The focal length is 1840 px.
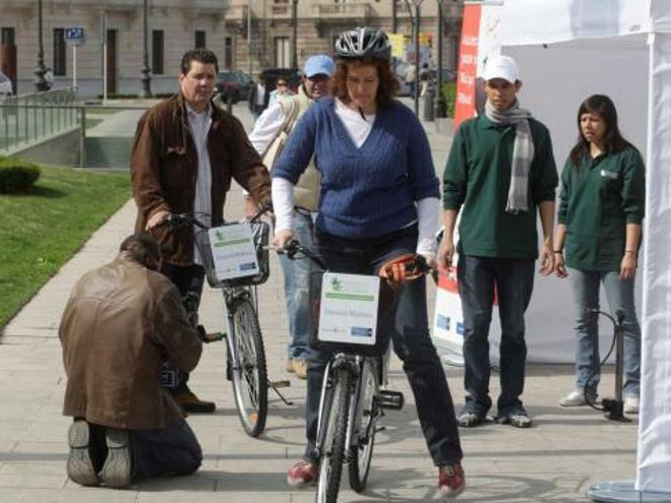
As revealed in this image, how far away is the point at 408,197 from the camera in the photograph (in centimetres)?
704

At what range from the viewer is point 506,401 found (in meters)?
8.87

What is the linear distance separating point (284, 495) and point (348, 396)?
0.72m

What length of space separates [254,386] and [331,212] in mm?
1714

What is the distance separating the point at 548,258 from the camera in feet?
29.8

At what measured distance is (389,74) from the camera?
22.8ft

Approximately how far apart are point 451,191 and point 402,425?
3.77 ft

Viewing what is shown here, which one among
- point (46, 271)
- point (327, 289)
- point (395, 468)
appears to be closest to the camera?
point (327, 289)

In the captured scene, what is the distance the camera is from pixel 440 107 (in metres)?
52.8

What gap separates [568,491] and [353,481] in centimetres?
90

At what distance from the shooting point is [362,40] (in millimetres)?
6798

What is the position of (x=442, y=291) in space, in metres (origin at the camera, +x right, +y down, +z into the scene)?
(0.65, 0.24, 11.14)

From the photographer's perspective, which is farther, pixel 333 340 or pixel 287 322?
pixel 287 322

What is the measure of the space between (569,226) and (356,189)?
2798 mm

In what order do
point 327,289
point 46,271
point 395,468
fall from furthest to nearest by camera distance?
point 46,271, point 395,468, point 327,289

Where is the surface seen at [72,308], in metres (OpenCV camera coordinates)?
(-1.07, 0.23, 7.49)

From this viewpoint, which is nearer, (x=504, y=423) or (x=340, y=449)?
(x=340, y=449)

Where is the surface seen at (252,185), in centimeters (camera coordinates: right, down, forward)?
(-39, -32, 877)

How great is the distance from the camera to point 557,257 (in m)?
9.17

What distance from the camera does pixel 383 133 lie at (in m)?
6.96

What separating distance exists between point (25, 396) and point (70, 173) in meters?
18.8

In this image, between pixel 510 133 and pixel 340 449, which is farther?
pixel 510 133

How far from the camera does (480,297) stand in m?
8.73
